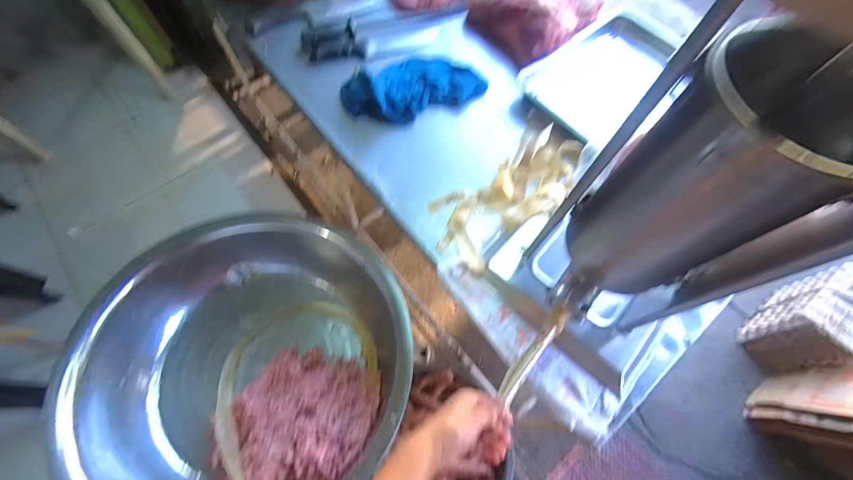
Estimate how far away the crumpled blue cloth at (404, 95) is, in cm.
81.4
